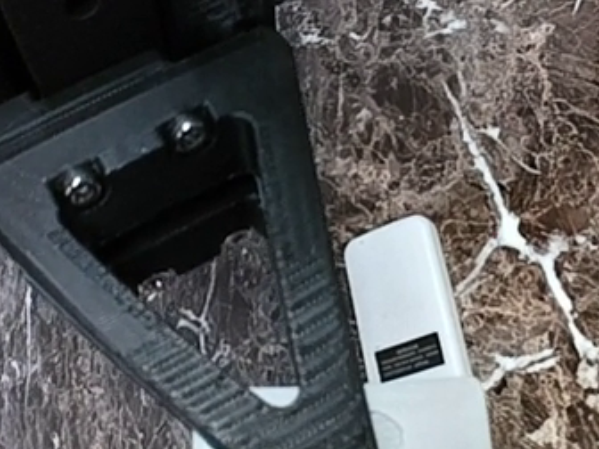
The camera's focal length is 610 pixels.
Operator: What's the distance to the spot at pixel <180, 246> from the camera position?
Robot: 12.5 cm
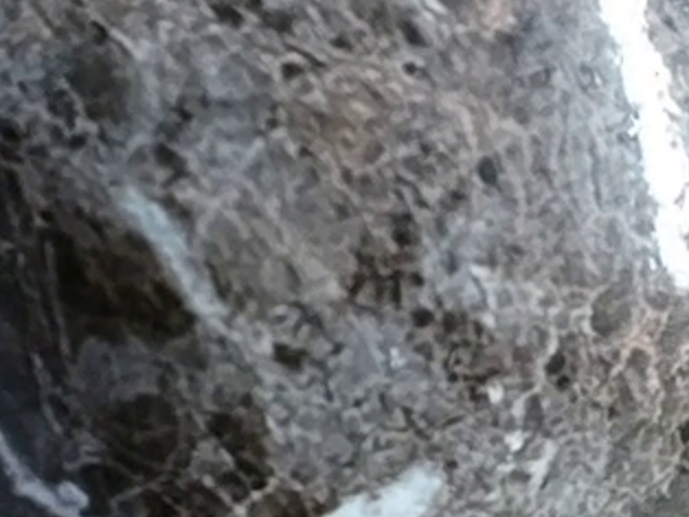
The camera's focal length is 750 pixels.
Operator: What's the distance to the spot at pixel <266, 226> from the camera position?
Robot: 7.6 cm
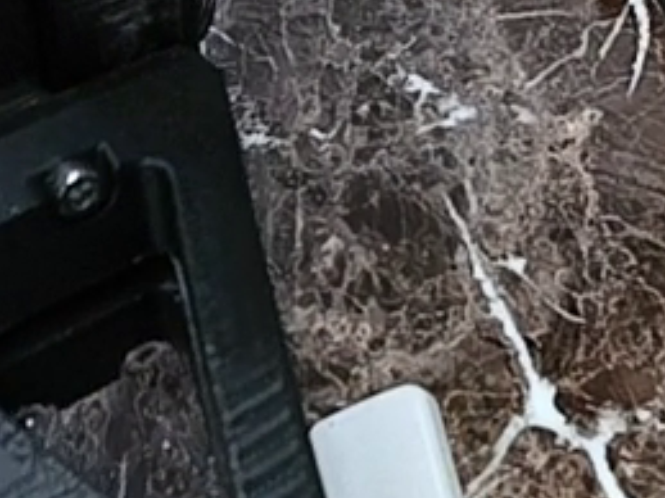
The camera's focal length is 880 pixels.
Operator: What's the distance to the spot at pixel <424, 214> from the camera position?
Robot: 36.8 cm
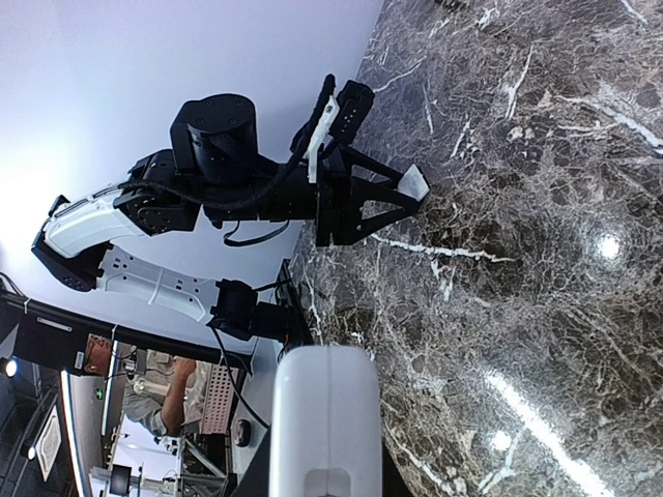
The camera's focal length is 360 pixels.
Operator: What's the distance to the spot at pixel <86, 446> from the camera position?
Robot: 428.6 cm
